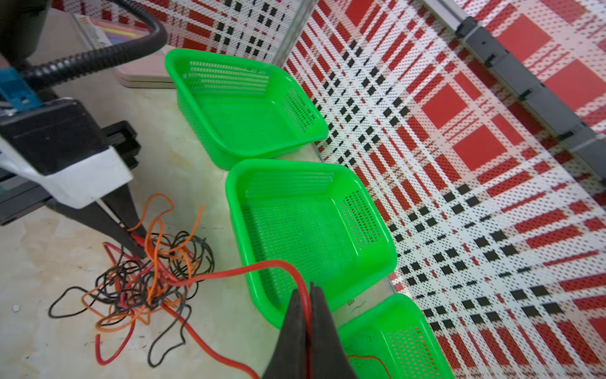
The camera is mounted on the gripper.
Operator: Give me the range from the camera to the surface at (461, 161).
Robot: About 18.9 in.
Operator: How far is the surface at (349, 206) from where the picture was taken?
Robot: About 23.1 in.
Operator: Estimate the real-world distance between the surface at (157, 154) and the surface at (349, 206).
Robot: About 18.0 in.
